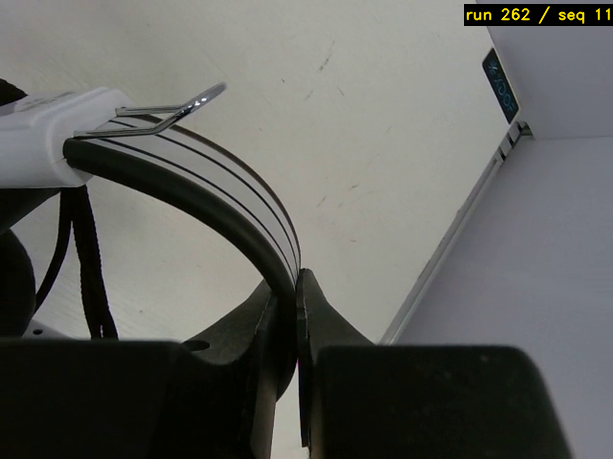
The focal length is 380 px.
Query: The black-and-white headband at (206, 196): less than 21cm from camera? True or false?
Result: True
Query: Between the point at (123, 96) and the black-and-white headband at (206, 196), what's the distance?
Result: Roughly 4.8cm in a straight line.
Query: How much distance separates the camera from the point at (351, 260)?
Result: Depth: 42.2cm.
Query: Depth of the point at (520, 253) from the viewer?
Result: Close to 49.0cm.
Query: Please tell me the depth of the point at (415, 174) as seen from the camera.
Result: Looks like 45.4cm.
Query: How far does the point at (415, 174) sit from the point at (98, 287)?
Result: About 37.6cm apart.
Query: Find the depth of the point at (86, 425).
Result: I'd estimate 3.0cm.
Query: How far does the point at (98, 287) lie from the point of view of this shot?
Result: The point at (98, 287) sits about 17.1cm away.
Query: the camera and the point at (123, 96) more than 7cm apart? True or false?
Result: True
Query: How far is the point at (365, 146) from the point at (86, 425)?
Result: Close to 40.0cm.
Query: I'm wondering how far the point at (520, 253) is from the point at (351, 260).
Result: approx 24.1cm
